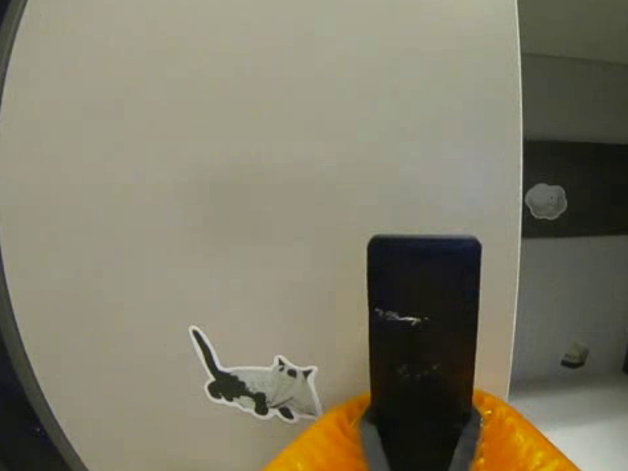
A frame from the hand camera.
Q: Tell me the distance between the camera and the spot at pixel column 432, row 180.
A: 0.139 metres
Q: Find the distance between the spot at pixel column 599, row 352 and the camera.
A: 0.426 metres
Q: Give me the depth of the spot at pixel column 455, row 109.
A: 0.133 metres
